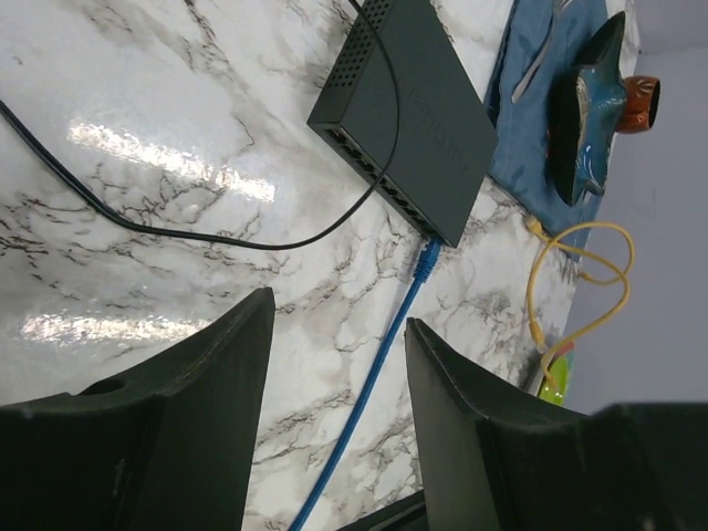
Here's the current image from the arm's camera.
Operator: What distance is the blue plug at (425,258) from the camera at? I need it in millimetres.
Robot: 324 mm
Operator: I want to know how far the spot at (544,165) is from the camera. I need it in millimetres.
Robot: 484 mm
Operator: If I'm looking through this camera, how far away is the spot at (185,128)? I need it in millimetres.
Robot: 182 mm
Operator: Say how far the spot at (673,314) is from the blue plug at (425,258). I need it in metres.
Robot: 0.600 m
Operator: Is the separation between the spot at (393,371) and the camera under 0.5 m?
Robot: Yep
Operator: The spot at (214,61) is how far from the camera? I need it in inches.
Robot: 7.3 in
